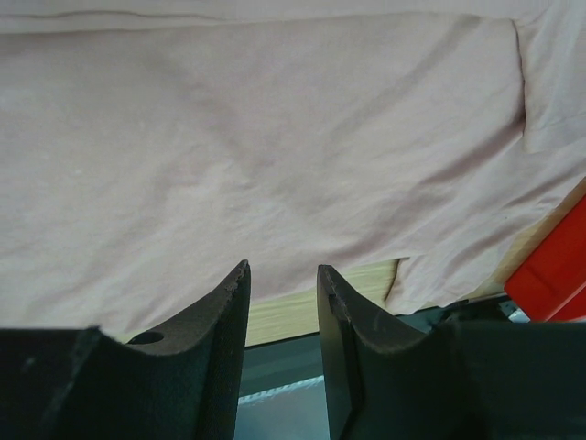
Gripper pointing at the cloth near x=371, y=135 with under 4cm of offset from its axis?
no
Quick check: fingertips to the cloth near x=371, y=135, along the approach axis, how far in centimetres? Round it. Reply in plain English.
Roughly 13cm.
